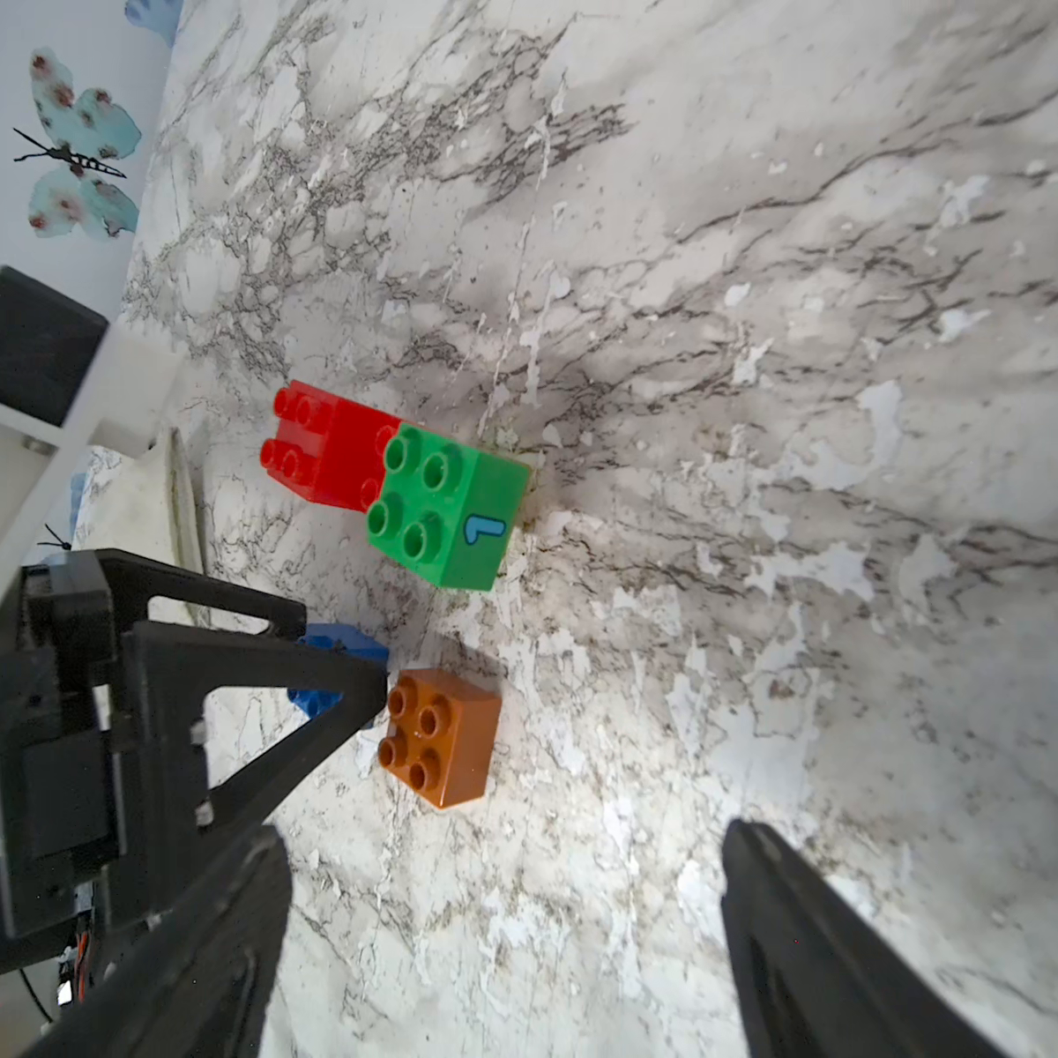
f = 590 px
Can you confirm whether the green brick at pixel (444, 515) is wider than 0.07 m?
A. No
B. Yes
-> A
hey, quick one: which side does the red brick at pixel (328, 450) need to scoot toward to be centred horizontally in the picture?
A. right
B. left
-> A
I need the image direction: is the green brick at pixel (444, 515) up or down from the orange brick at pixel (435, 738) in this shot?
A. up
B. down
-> A
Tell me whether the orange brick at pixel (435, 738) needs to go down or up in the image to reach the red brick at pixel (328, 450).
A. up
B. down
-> A
